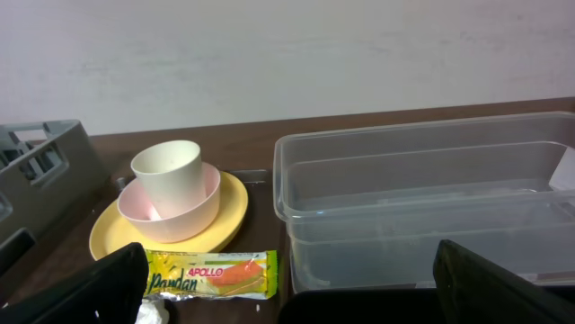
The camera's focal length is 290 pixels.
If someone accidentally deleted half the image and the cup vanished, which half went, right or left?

Left

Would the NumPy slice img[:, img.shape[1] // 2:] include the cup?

No

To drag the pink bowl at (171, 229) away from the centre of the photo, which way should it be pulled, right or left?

Left

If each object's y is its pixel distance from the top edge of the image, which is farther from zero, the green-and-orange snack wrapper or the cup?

The green-and-orange snack wrapper

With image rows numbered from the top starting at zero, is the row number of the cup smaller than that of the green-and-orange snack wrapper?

Yes

